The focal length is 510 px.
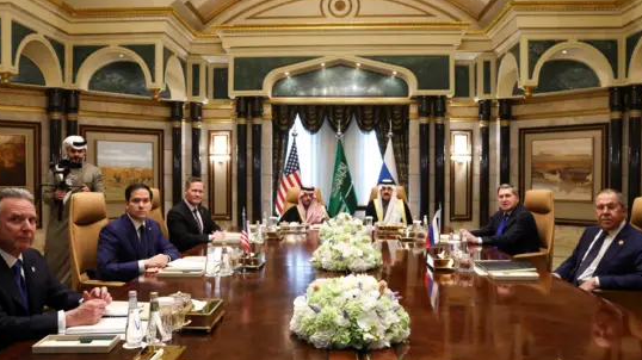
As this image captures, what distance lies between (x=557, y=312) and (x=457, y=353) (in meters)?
0.72

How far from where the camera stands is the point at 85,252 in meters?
3.50

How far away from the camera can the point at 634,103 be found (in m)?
7.63

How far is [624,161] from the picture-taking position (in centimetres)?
790

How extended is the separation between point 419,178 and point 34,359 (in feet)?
25.7

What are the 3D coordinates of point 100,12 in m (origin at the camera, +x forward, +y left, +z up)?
(7.81, 3.39, 2.58)

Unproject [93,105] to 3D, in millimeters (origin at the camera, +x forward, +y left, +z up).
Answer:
(8423, 3780, 1239)

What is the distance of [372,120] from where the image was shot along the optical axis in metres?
9.39

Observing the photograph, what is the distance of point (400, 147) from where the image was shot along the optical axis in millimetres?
9343

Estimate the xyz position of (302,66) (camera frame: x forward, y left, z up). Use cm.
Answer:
(870, 32, 193)

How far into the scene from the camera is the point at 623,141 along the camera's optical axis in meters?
7.92

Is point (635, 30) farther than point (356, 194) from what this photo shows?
No

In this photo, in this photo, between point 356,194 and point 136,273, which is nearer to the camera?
point 136,273

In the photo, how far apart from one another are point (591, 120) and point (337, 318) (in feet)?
26.4

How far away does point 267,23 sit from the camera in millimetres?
9025

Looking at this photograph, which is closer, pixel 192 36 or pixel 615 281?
pixel 615 281

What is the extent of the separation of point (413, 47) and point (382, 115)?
4.42 ft

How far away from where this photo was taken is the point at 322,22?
904cm

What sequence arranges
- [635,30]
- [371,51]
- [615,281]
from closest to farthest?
1. [615,281]
2. [635,30]
3. [371,51]

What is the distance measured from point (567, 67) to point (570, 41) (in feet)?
3.24

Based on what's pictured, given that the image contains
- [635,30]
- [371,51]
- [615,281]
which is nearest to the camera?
[615,281]

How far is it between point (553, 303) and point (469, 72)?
7649 millimetres

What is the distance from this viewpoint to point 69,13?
7744 mm
